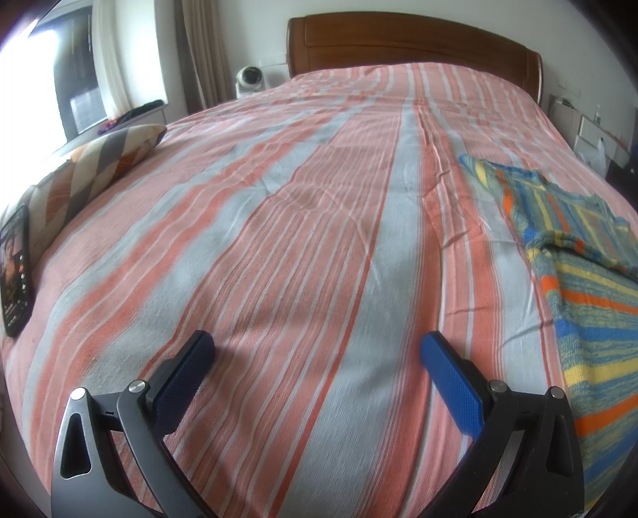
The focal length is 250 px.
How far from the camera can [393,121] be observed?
0.330m

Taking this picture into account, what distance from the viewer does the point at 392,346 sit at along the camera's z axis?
0.089 m

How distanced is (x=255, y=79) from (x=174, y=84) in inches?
27.56

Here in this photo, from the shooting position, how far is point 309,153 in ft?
0.757

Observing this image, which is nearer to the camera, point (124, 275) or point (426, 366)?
point (426, 366)

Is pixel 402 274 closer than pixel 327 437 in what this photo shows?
No

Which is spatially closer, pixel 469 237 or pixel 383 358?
pixel 383 358

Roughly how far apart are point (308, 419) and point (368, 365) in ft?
0.096

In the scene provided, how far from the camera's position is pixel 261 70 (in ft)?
4.849

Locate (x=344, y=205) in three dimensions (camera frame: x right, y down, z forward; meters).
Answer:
(0.019, -0.039, 0.159)

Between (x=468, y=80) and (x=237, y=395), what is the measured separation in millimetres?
1479

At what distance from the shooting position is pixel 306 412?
72mm

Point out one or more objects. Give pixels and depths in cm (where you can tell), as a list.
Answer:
- bed (319, 207): 15.7 cm
- patterned pillow (92, 171)
- dark phone (16, 275)
- headboard (411, 40)

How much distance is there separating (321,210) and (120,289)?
0.135 metres

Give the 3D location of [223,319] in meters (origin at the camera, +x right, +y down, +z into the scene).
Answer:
(-0.040, 0.024, 0.100)

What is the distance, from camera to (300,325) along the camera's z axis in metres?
0.097

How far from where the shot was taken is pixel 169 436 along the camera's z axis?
0.063 m

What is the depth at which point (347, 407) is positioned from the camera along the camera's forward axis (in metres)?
0.073
